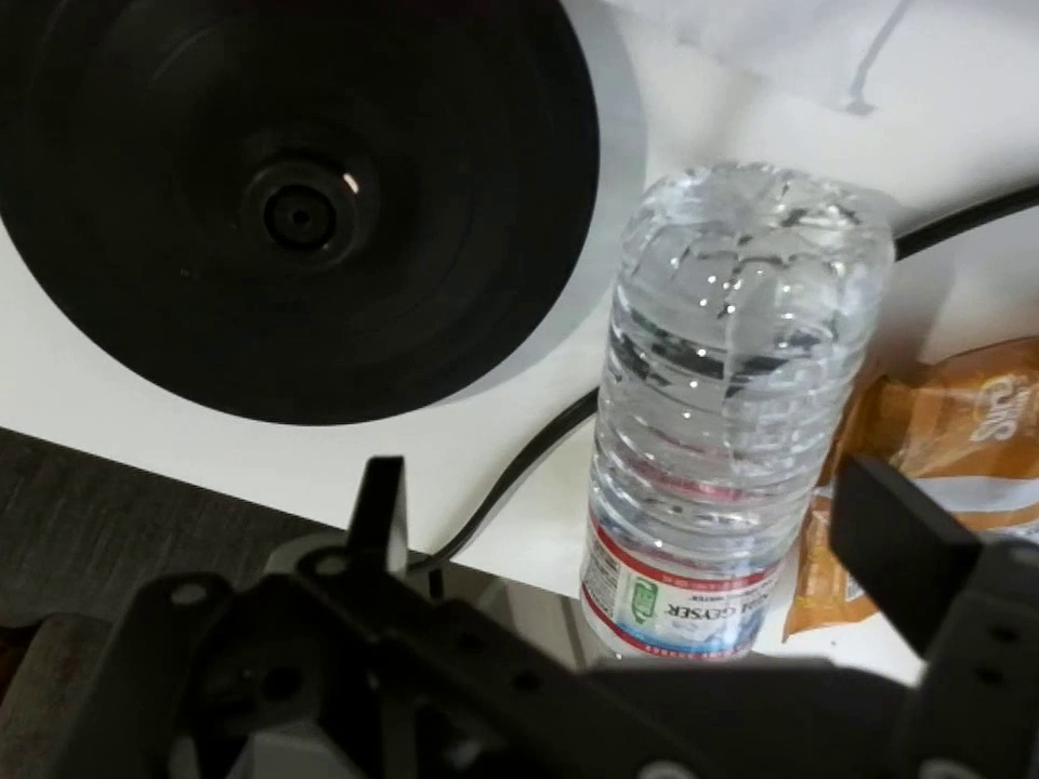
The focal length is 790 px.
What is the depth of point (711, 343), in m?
0.183
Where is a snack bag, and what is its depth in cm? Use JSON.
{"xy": [1016, 428], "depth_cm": 24.6}
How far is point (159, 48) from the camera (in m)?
0.172
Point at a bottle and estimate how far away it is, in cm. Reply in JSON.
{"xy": [757, 247], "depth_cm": 18.1}
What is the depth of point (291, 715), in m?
0.117
